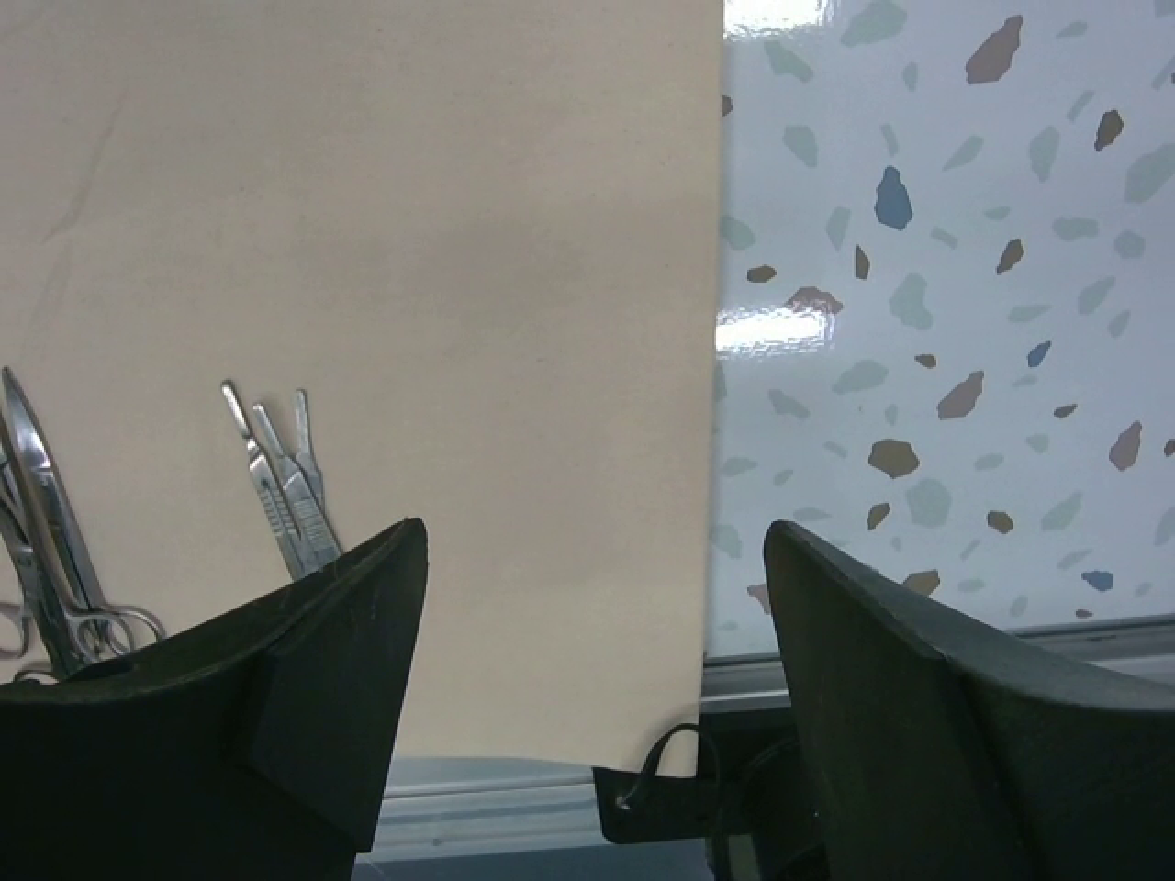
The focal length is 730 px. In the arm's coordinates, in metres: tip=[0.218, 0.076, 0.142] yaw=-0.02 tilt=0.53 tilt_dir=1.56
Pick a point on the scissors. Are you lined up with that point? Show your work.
Scissors: at (83, 628)
Going straight down, the gripper lands at: (601, 381)
Error right in the picture: about -0.226 m
Error up in the picture: about -0.112 m
Picture right, in the arm's axes = (cos(yaw), sin(yaw)) = (cos(-0.02), sin(-0.02)) = (1.000, -0.020)
Picture up, in the arm's axes = (-sin(yaw), cos(yaw)) = (0.020, 1.000)
Move = error right * picture right + error up * picture up = -0.226 * (1.000, -0.020) + (-0.112) * (0.020, 1.000) = (-0.228, -0.107) m
New position = tip + move = (0.218, 0.076) + (-0.228, -0.107) = (-0.010, -0.031) m
Distance to move = sqrt((-0.228)^2 + (-0.107)^2) = 0.252 m
Lined up (within 0.02 m)? 0.252 >= 0.02, so no
